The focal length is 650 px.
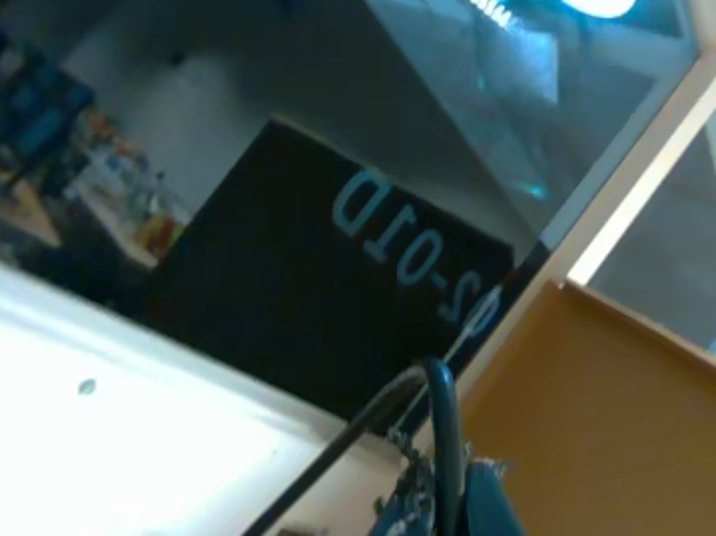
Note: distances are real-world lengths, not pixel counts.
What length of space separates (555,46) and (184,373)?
2.261 ft

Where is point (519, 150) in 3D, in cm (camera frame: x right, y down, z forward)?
(25.2, -18.4, 98.4)

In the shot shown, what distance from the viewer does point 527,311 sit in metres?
1.130

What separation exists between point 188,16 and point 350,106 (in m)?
0.209

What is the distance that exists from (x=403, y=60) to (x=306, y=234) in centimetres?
24.5

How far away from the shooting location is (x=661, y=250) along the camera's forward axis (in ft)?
4.862

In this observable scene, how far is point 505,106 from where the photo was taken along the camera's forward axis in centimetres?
92.9

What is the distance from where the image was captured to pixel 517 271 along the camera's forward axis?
43.43 inches

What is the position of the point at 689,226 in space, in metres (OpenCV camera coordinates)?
(0.828, -0.106, 1.517)

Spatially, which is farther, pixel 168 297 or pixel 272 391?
pixel 272 391

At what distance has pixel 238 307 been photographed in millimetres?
808

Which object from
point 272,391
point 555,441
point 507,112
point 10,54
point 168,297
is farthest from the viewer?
point 555,441

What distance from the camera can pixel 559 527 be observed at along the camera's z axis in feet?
3.069

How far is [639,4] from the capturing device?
102.0cm

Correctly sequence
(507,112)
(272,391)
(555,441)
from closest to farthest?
(272,391)
(507,112)
(555,441)

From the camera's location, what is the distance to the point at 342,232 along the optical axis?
0.851 metres

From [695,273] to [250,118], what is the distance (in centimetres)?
139.3

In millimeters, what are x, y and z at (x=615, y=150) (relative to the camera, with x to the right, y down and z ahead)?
(475, -219, 1141)

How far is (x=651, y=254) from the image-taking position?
1.451 meters

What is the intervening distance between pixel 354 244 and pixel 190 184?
0.779 ft

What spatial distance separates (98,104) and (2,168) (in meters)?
0.097

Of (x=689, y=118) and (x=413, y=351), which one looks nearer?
(x=413, y=351)

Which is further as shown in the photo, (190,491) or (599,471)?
(599,471)
